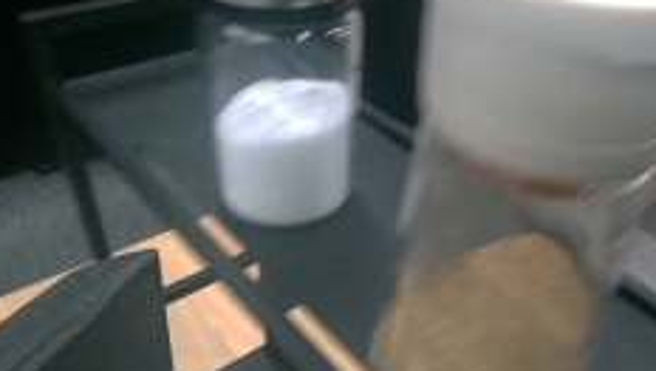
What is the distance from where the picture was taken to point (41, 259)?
156.4 cm

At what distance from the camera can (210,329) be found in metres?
0.567

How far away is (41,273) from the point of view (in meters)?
1.530

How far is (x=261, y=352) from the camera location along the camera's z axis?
0.529m

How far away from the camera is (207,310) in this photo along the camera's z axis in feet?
1.924

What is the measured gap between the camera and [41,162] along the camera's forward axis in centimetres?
167.3

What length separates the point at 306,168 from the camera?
0.265 meters

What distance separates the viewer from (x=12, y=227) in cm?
165.1

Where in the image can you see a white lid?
(581, 49)
